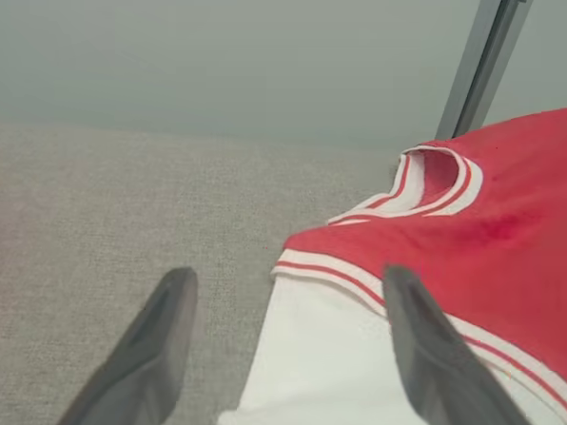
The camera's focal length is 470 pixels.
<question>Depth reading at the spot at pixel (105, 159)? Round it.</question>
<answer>33 centimetres</answer>
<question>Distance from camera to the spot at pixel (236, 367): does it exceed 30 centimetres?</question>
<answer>No</answer>
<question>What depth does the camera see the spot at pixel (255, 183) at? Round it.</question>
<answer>32 centimetres</answer>
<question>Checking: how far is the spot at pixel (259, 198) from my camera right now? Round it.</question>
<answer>30 centimetres</answer>
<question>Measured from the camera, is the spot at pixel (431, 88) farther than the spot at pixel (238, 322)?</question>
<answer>Yes</answer>
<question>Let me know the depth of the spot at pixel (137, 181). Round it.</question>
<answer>31 centimetres</answer>
